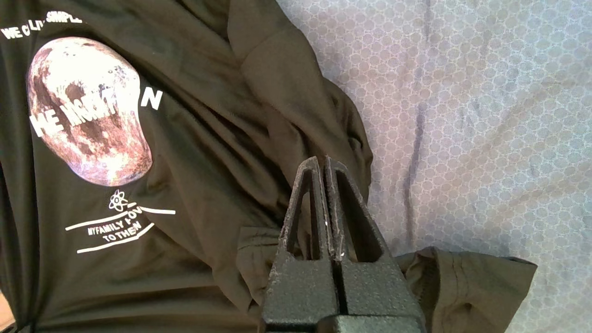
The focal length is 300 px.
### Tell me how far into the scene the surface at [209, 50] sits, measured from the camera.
218 mm

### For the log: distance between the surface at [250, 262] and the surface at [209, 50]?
156 mm

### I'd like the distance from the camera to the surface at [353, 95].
215 mm

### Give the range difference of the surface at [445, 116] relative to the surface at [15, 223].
-77 mm

